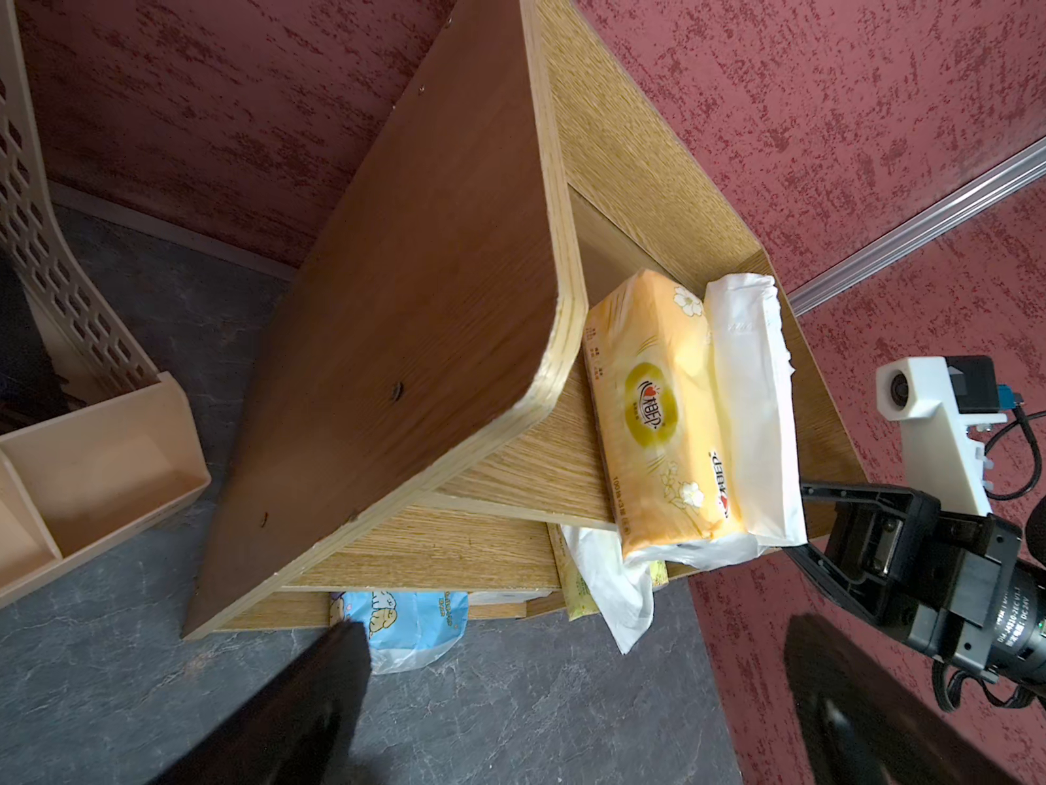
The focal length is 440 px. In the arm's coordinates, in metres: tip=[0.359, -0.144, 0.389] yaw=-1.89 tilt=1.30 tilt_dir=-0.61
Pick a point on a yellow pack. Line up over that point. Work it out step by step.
Yellow pack: at (646, 331)
Spot straight below the gripper: (181, 741)
Error right in the image ~ 0.052 m
Error up in the image ~ 0.135 m
Image right, in the arm's axes = (cos(yaw), sin(yaw)) = (cos(-1.89), sin(-1.89)) = (-0.314, -0.949)
Image up, in the arm's axes = (-sin(yaw), cos(yaw)) = (0.949, -0.314)
Move = error right * image right + error up * image up = 0.052 * (-0.314, -0.949) + 0.135 * (0.949, -0.314) = (0.112, -0.092) m
New position = tip + move = (0.359, -0.144) + (0.112, -0.092) = (0.471, -0.236) m
Length of the move = sqrt(0.112**2 + (-0.092)**2) = 0.145 m
Lined up already (within 0.02 m)? 0.145 >= 0.02, so no
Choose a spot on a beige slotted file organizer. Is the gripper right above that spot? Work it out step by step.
Beige slotted file organizer: at (67, 483)
Spot straight below the gripper: (181, 741)
Error right in the image ~ -0.129 m
Error up in the image ~ 0.123 m
Image right, in the arm's axes = (cos(yaw), sin(yaw)) = (cos(-1.89), sin(-1.89)) = (-0.314, -0.949)
Image up, in the arm's axes = (-sin(yaw), cos(yaw)) = (0.949, -0.314)
Move = error right * image right + error up * image up = -0.129 * (-0.314, -0.949) + 0.123 * (0.949, -0.314) = (0.157, 0.084) m
New position = tip + move = (0.359, -0.144) + (0.157, 0.084) = (0.516, -0.060) m
Length of the move = sqrt(0.157**2 + 0.084**2) = 0.178 m
Lined up (within 0.02 m)? 0.178 >= 0.02, so no
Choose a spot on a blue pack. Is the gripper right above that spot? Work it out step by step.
Blue pack: at (415, 623)
Spot straight below the gripper: (181, 741)
Error right in the image ~ 0.118 m
Error up in the image ~ 0.078 m
Image right, in the arm's axes = (cos(yaw), sin(yaw)) = (cos(-1.89), sin(-1.89)) = (-0.314, -0.949)
Image up, in the arm's axes = (-sin(yaw), cos(yaw)) = (0.949, -0.314)
Move = error right * image right + error up * image up = 0.118 * (-0.314, -0.949) + 0.078 * (0.949, -0.314) = (0.037, -0.136) m
New position = tip + move = (0.359, -0.144) + (0.037, -0.136) = (0.396, -0.280) m
Length of the move = sqrt(0.037**2 + (-0.136)**2) = 0.141 m
Lined up (within 0.02 m)? 0.141 >= 0.02, so no
